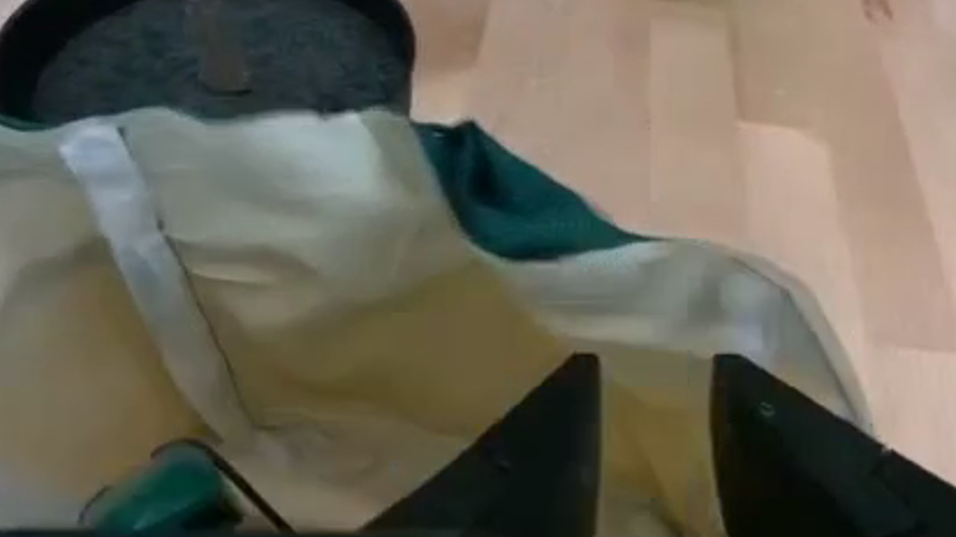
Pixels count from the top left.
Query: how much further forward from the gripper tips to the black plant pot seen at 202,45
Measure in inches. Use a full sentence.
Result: The remaining forward travel before the fingers are even with the black plant pot seen at 202,45 is 5.6 in.
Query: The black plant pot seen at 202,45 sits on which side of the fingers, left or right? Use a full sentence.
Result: Horizontally, the black plant pot seen at 202,45 is offset from the gripper to the left.
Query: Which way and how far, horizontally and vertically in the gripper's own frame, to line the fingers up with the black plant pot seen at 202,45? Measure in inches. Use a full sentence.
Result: The gripper should go 5.1 in to the left and 1.5 in up.
